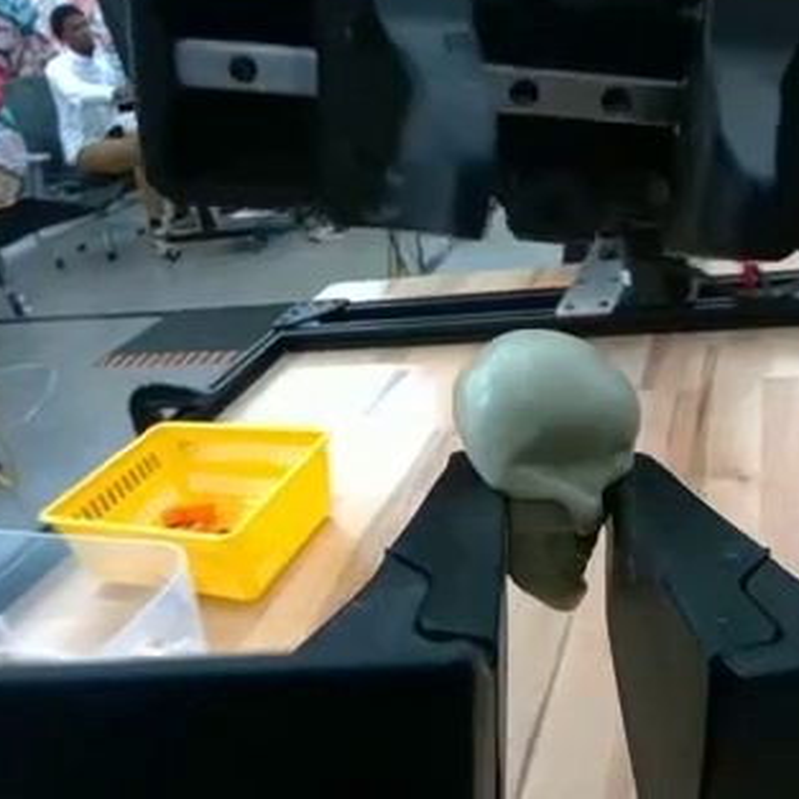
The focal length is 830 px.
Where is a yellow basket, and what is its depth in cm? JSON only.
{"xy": [253, 468], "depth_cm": 56.1}
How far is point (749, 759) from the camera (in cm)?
5.9
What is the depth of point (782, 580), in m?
0.071
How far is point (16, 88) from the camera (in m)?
5.063
